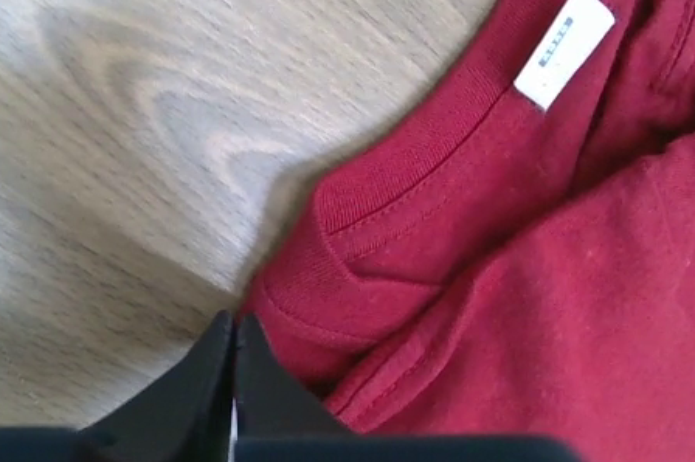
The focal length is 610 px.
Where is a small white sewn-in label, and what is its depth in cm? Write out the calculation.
Location: (585, 20)
Edges: (528, 96), (597, 1)
Size in the image = √((597 − 528)² + (96 − 1)²) = 117 px
Actual size ≈ 2.7 cm
Distance = focal length × actual size / size in the image = 610 × 2.7 / 117 = 14.1 cm
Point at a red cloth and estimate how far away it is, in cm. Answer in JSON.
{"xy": [515, 268], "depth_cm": 15.5}
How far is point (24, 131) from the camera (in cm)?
12.9
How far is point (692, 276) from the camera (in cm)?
17.9
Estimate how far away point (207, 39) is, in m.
0.135
